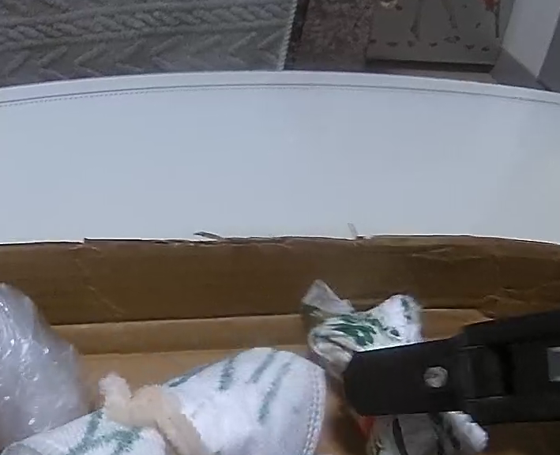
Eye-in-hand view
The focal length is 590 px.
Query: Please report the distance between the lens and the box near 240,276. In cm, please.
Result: Around 20.0 centimetres
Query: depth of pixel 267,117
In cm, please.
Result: Around 33.5 centimetres
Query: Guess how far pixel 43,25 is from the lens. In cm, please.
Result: Around 87.6 centimetres
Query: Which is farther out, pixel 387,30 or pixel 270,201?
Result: Pixel 387,30
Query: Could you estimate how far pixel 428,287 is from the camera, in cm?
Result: Around 21.9 centimetres
